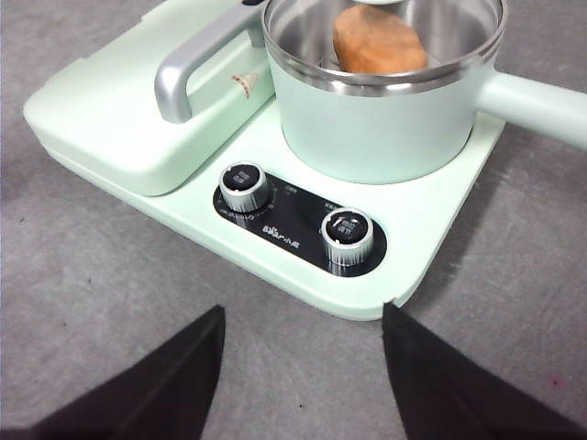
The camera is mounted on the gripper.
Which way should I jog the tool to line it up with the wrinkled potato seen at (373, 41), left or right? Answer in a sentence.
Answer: Aligning the TCP with the wrinkled potato seen at (373, 41) requires a shift to the right.
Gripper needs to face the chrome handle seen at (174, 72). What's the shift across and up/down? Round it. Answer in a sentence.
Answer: The end effector points straight at the chrome handle seen at (174, 72) after shifting 0.09 m to the left and 0.06 m up.
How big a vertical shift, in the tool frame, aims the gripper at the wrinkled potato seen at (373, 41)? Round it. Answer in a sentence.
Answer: According to the wrist camera, the wrinkled potato seen at (373, 41) sits relative to the claw's center line at 0.08 m up.
